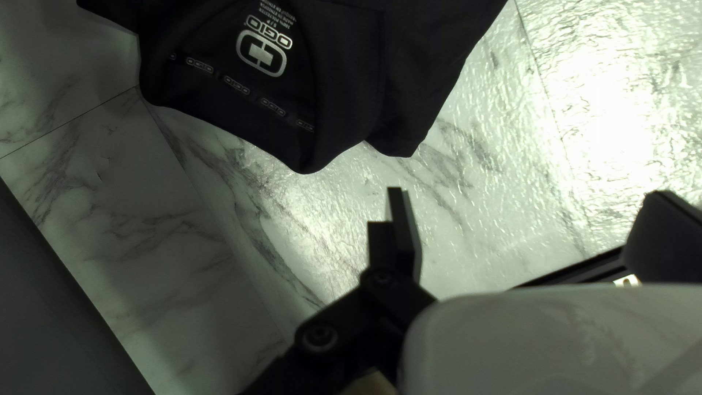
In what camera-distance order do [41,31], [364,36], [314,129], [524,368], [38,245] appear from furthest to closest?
[38,245] > [41,31] > [314,129] > [364,36] > [524,368]

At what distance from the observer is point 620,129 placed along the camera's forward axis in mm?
326

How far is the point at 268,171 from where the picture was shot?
347 millimetres

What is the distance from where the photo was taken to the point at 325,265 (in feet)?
1.217

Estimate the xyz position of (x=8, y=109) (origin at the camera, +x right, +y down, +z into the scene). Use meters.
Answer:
(-0.297, -0.084, 0.338)

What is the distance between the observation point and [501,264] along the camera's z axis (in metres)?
0.364

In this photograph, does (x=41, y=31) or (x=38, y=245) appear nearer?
(x=41, y=31)

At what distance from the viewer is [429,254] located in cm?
36.4

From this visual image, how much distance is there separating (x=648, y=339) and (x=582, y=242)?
33.0 cm

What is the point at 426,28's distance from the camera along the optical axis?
0.943 feet

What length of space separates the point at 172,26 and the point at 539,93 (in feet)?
0.924

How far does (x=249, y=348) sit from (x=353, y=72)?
11.34 inches

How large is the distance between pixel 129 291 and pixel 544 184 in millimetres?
401

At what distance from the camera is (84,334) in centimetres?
38.9

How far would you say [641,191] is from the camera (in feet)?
1.115

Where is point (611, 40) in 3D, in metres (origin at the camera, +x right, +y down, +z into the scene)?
(0.202, -0.130, 0.307)

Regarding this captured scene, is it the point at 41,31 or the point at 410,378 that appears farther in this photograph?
the point at 41,31

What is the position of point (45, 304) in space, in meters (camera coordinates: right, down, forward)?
(-0.288, 0.091, 0.369)

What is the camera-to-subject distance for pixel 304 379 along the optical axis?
0.277ft

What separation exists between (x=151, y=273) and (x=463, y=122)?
0.320 meters

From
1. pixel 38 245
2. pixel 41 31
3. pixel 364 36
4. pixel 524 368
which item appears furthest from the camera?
pixel 38 245

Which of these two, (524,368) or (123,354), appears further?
(123,354)

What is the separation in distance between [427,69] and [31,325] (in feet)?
1.335
